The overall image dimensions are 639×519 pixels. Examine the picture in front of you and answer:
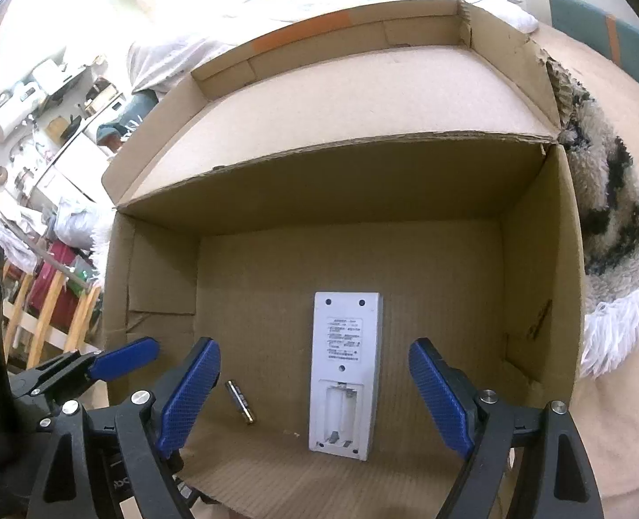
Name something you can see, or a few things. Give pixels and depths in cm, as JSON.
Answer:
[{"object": "box", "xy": [540, 272], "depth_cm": 9.6}, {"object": "white remote control", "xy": [344, 371], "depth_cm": 16.6}]

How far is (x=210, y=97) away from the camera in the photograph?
0.836 feet

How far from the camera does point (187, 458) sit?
0.440 ft

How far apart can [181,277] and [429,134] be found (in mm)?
235

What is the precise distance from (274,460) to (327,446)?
3.9 cm

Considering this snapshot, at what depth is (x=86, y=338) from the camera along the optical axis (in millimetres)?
1100

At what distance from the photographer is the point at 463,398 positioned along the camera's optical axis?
0.07 metres

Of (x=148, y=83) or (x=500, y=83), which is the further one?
(x=148, y=83)

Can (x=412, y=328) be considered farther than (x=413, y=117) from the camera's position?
Yes

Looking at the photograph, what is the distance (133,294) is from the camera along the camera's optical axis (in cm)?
18.6

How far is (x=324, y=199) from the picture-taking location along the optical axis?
0.16 metres

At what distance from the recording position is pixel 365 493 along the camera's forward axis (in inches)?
4.50

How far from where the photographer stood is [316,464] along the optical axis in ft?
0.49

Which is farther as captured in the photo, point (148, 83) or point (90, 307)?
point (90, 307)

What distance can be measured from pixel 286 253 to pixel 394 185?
0.377ft

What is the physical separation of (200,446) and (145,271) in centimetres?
14.8

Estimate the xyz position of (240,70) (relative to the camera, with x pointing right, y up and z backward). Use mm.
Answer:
(-81, 198, -226)

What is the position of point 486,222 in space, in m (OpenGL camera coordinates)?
(0.116, 0.026, -0.164)
